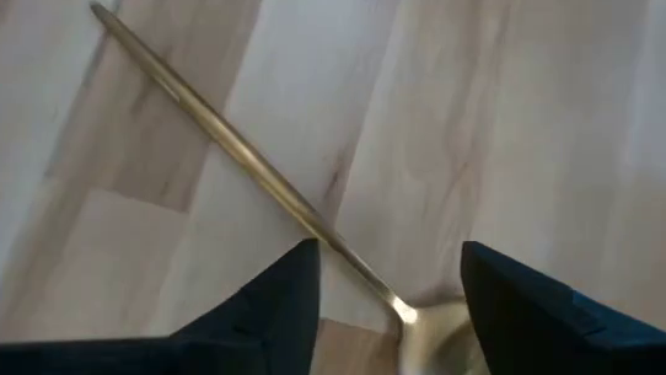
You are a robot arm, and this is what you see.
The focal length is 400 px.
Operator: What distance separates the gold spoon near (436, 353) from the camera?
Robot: Maybe 4.8 inches.
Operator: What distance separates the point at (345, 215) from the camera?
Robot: Maybe 5.0 inches.
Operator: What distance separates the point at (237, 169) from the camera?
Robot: Maybe 5.0 inches.
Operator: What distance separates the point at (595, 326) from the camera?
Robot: Maybe 2.3 inches.
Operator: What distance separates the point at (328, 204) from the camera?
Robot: Maybe 5.0 inches.
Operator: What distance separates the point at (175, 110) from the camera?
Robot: Maybe 5.1 inches.
